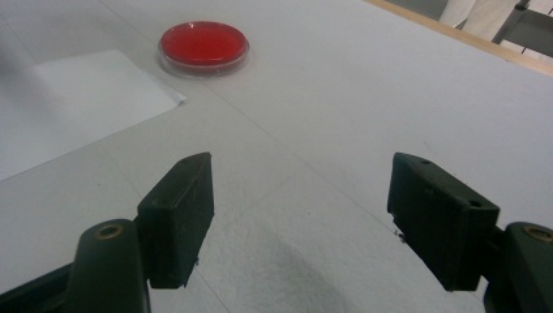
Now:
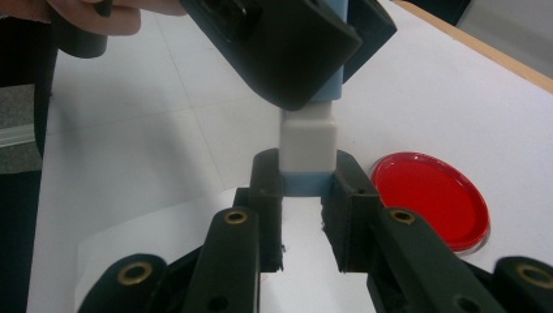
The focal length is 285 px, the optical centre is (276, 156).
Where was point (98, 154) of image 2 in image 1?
out of view
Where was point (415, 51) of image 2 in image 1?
out of view
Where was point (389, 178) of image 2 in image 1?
[176, 37]
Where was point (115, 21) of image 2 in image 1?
out of view
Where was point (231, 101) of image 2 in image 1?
[48, 17]
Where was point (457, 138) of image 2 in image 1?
[247, 18]
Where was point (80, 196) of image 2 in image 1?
out of view
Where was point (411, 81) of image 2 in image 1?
out of view
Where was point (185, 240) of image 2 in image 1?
[0, 97]
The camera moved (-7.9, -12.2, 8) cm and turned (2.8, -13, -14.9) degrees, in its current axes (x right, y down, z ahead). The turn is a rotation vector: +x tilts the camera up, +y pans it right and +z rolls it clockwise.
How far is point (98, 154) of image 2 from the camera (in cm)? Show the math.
In image 1: out of view, so can't triangulate
Depth by eye ≈ 19.6 cm
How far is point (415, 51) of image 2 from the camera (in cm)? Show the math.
In image 1: out of view, so can't triangulate
Depth by eye ≈ 36.2 cm
